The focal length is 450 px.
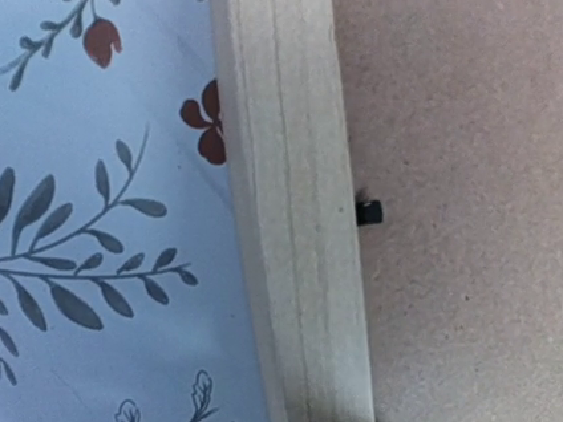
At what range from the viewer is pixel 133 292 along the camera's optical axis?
0.093 meters

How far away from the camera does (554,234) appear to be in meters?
0.119

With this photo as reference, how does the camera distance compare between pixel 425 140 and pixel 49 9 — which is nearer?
pixel 49 9

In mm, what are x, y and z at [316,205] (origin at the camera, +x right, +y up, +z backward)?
(7, 1, -93)

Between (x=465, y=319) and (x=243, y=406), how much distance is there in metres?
0.063

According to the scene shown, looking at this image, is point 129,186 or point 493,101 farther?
point 493,101

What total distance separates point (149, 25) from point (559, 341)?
14.5 cm

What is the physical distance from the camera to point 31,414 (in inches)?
3.50

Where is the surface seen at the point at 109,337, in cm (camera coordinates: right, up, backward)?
(-3.8, -2.7, -9.3)

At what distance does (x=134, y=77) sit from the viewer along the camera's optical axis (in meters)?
0.089

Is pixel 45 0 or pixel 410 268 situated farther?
pixel 410 268

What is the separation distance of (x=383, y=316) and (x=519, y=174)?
0.057 metres

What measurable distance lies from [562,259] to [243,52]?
4.32 inches

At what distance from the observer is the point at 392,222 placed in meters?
0.108

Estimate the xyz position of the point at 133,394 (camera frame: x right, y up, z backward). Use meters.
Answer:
(-0.035, -0.041, -0.095)

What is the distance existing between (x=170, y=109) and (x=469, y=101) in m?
0.076

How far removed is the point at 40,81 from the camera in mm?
84

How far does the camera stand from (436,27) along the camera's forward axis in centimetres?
10.8

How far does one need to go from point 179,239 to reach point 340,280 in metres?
0.035

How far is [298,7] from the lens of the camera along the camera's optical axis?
92 millimetres

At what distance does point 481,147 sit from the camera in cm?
11.4
